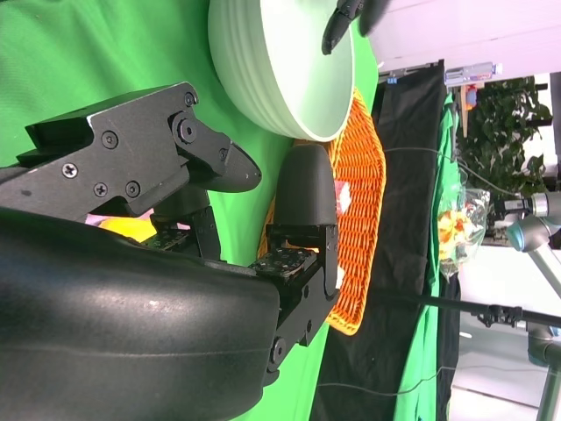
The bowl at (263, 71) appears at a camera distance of 0.256 m.
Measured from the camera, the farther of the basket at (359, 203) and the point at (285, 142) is the basket at (359, 203).
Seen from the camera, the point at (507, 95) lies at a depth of 4.321 m.
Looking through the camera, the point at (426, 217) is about 0.968 m away.
